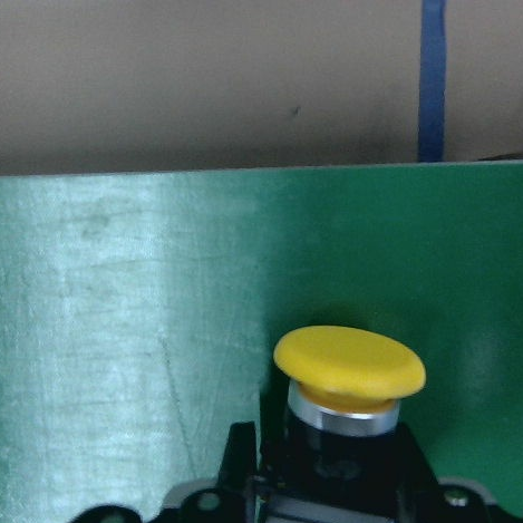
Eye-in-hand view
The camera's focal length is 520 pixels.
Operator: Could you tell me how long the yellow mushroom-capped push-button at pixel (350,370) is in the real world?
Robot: 4.1cm
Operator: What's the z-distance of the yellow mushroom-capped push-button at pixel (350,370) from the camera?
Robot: 13.9cm
